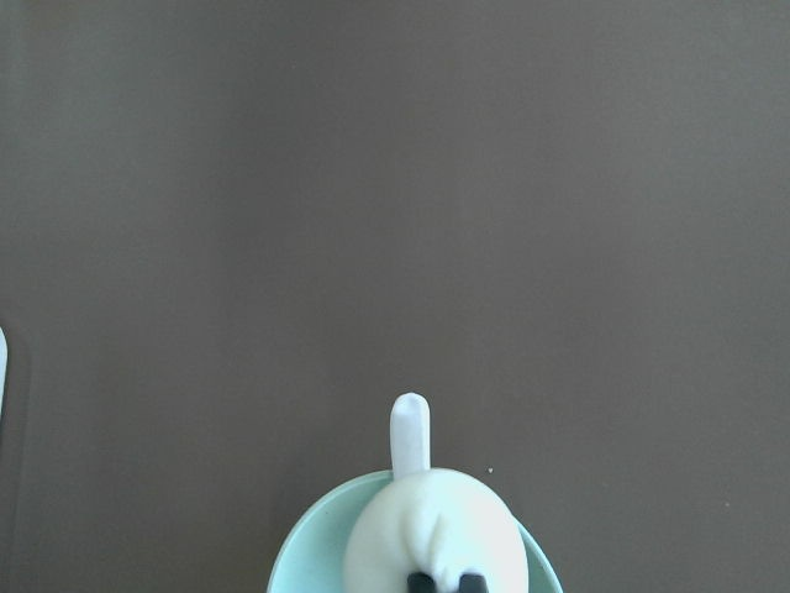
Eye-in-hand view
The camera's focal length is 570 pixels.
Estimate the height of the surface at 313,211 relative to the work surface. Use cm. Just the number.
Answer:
0.0
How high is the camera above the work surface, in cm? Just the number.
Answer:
30.9
